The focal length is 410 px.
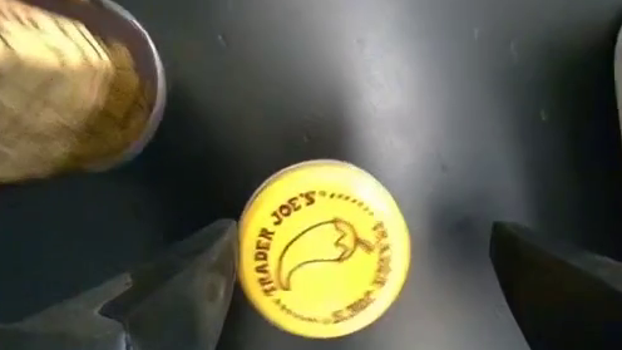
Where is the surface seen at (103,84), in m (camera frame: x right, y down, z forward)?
(-0.043, -0.019, 0.086)

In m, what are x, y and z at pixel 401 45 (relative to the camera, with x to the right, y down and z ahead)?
(0.028, -0.040, 0.123)

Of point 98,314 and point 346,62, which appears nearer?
point 98,314

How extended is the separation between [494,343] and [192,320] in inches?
3.97

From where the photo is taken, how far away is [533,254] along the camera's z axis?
8.6 centimetres

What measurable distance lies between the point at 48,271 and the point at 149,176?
1.71 inches

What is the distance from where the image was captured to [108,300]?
0.211 feet

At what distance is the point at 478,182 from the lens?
127 millimetres

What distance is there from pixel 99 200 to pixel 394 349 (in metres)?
0.104

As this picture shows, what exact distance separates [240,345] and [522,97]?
11.9 cm

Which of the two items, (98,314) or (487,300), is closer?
(98,314)

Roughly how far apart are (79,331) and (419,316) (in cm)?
10.4

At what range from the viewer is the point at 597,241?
128mm

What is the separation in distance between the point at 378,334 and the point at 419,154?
5.9 cm

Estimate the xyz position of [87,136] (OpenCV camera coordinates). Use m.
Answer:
(-0.048, -0.008, 0.089)

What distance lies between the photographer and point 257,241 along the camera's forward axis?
109 millimetres

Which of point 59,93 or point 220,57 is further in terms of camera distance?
point 220,57

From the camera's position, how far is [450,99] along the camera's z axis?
0.124m

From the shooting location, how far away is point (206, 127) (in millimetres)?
125

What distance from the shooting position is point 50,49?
6.8cm

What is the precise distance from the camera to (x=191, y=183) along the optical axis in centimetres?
12.7
